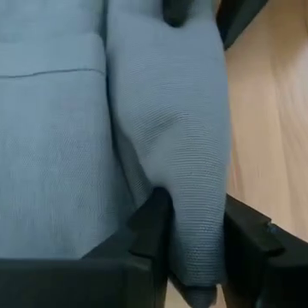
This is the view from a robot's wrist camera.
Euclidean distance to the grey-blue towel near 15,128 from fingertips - 7 centimetres
